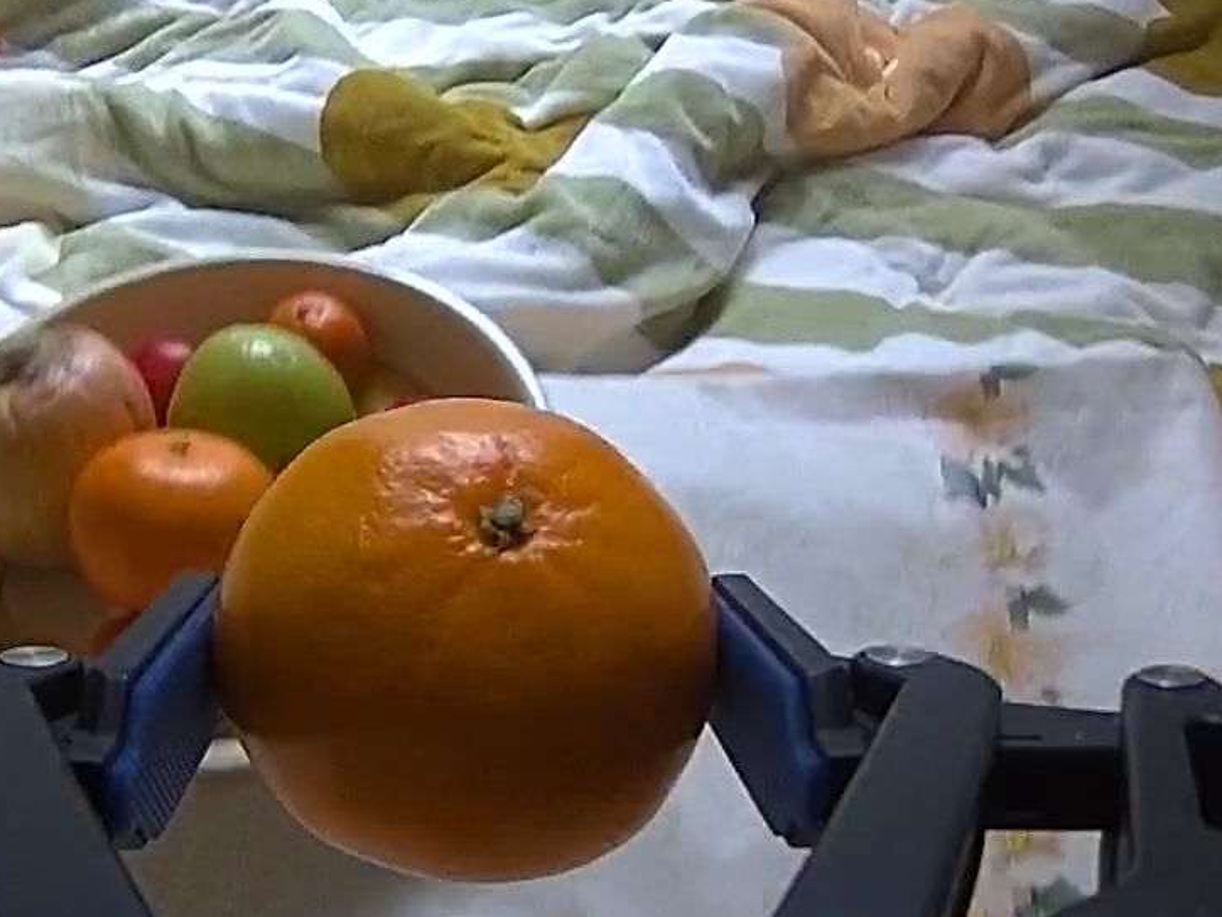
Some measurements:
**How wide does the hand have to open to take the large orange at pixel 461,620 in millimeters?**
48

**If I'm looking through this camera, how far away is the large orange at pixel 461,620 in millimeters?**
109

